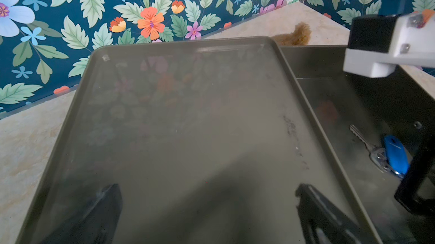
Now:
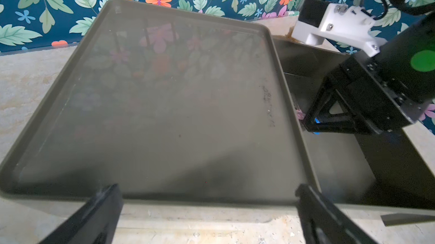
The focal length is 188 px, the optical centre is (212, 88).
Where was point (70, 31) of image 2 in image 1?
[70, 75]
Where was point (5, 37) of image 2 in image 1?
[7, 97]
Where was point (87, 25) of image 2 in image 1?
[84, 65]
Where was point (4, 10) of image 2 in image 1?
[1, 72]
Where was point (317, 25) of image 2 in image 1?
moved
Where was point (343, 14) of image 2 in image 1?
moved
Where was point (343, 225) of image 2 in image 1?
on the gripper
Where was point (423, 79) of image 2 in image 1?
out of view
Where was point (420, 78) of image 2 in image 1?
out of view
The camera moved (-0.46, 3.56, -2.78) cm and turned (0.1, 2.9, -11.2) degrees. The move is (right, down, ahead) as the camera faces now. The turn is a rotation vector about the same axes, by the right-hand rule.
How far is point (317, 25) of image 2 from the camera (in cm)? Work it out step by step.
Match in image 1: it moved, so can't triangulate
Depth ≈ 20.2 cm
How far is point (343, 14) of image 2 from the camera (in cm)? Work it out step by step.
Match in image 1: it moved, so can't triangulate
Depth ≈ 19.3 cm
